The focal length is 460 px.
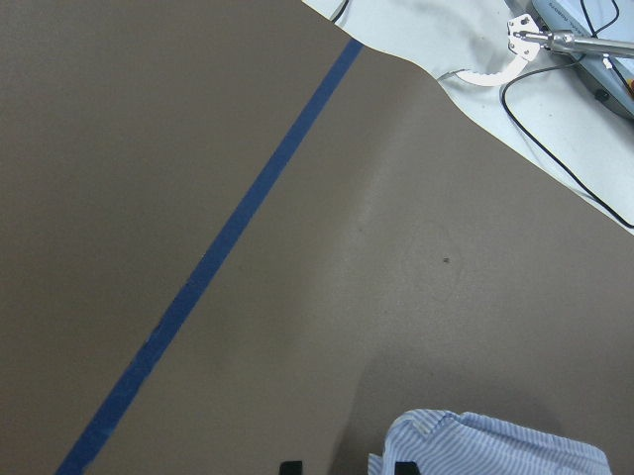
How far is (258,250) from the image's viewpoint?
0.814 ft

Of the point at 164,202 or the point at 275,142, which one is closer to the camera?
the point at 164,202

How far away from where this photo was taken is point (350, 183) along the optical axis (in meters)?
0.284

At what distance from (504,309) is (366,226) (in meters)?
0.105

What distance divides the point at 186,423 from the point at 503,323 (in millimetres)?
196

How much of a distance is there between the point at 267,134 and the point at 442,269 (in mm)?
135

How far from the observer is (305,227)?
0.263 meters

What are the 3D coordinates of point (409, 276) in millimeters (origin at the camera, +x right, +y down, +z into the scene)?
(55, 22, 276)

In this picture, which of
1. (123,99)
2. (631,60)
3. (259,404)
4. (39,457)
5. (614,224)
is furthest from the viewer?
(631,60)

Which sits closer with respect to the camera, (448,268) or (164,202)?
(164,202)

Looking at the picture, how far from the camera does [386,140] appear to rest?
30.6 cm

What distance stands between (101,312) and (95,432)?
5.2cm

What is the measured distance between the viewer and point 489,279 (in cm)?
29.7

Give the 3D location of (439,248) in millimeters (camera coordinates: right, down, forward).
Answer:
(77, 5, 291)

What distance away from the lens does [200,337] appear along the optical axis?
0.730ft

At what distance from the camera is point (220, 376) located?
22.0 centimetres

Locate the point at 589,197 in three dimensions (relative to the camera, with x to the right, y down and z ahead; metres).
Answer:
(0.307, -0.048, 0.518)

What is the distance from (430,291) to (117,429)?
0.594ft

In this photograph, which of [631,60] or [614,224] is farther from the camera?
[631,60]

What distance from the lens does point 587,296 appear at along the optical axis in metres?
0.322

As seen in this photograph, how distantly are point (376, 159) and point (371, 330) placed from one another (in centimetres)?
11.1

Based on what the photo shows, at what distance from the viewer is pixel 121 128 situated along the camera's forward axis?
24.5cm

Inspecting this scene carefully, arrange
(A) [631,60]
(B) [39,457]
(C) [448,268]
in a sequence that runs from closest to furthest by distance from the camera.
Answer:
1. (B) [39,457]
2. (C) [448,268]
3. (A) [631,60]
